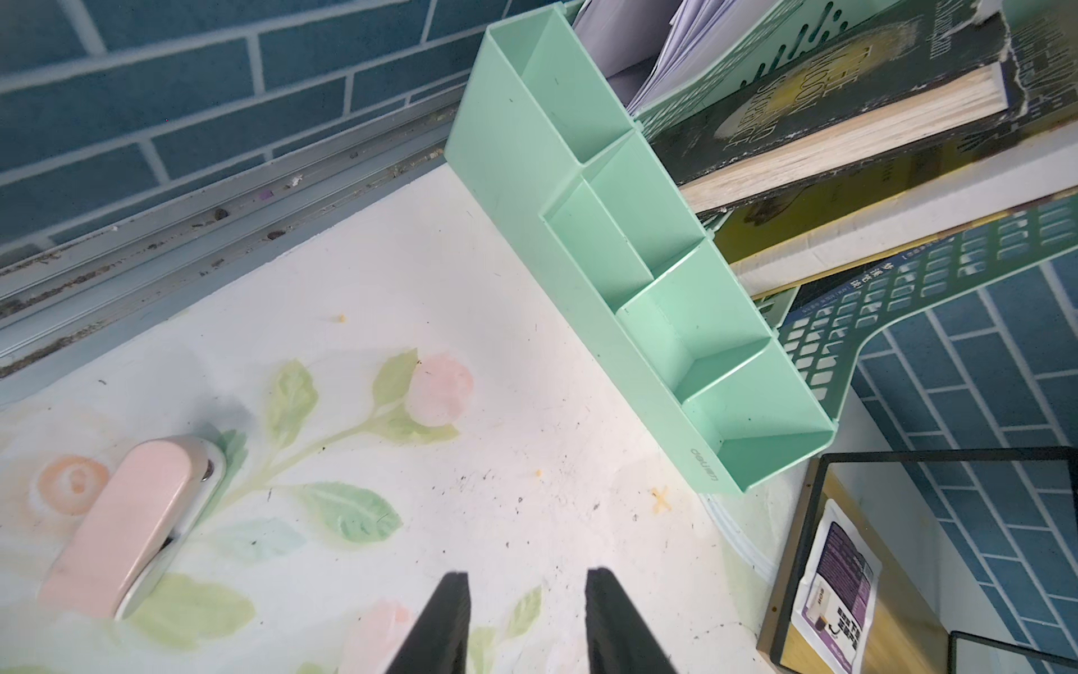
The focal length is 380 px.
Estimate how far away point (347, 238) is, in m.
0.237
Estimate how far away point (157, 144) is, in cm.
20.9
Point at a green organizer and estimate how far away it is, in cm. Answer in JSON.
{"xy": [552, 158], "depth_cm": 21.9}
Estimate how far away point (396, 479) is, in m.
0.218
